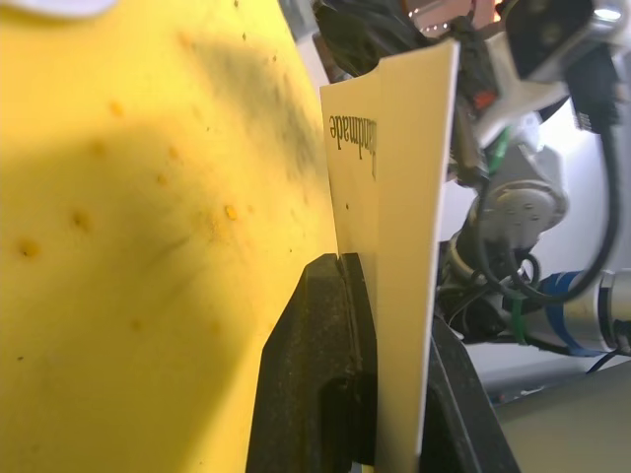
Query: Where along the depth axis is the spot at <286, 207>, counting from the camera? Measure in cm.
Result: 23 cm
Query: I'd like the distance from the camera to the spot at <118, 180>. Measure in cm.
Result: 11 cm
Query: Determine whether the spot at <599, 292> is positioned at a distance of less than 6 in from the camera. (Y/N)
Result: N
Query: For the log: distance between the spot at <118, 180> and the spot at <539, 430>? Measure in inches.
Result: 9 in
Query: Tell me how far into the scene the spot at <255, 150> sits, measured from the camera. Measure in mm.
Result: 212 mm
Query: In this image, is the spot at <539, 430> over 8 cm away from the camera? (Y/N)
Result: Y
